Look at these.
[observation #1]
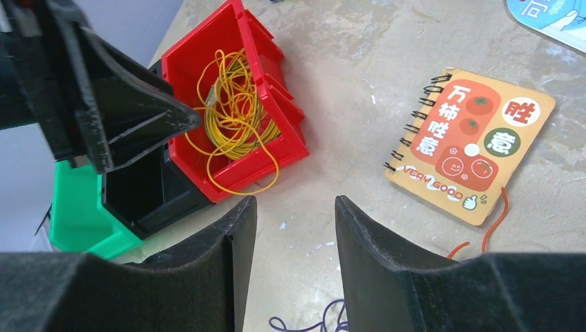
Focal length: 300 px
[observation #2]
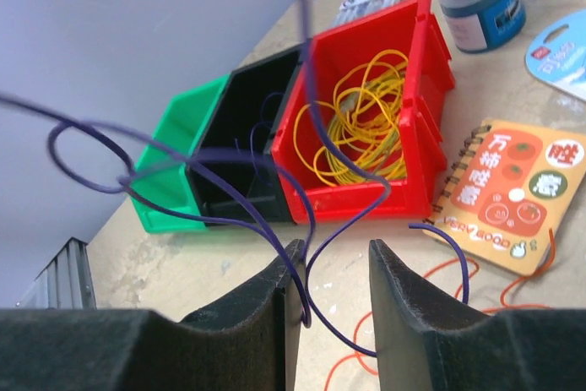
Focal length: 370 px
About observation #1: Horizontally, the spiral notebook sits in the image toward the right.
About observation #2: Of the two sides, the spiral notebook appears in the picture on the right.
